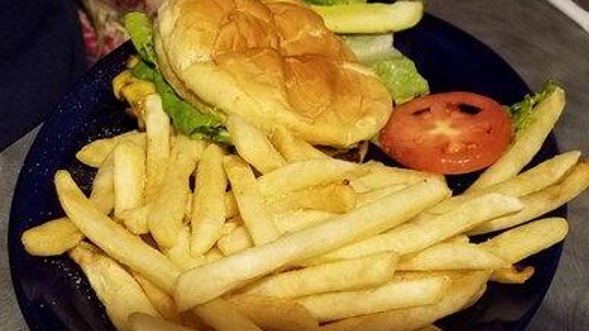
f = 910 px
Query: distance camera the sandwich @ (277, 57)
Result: approximately 16.5 inches
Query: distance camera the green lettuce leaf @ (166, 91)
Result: approximately 17.1 inches
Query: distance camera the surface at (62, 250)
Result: approximately 14.3 inches
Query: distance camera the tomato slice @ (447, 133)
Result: approximately 16.9 inches
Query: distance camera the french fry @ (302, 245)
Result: approximately 13.0 inches
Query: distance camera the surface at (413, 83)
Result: approximately 18.7 inches
